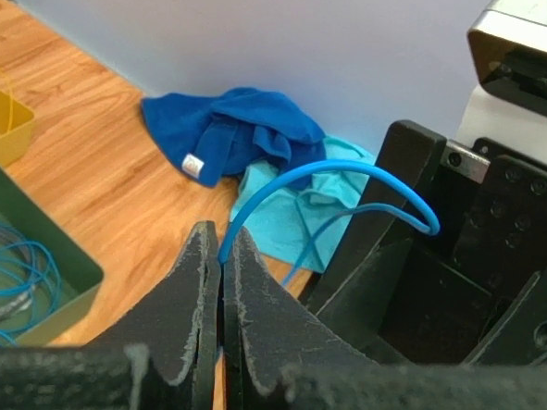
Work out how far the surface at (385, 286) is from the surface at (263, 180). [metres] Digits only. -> 0.534
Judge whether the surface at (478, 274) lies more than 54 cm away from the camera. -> No.
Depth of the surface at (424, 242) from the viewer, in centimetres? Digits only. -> 25.8
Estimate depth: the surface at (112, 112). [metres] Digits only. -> 0.825
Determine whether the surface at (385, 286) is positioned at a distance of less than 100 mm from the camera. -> No.
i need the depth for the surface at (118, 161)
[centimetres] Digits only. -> 76.3
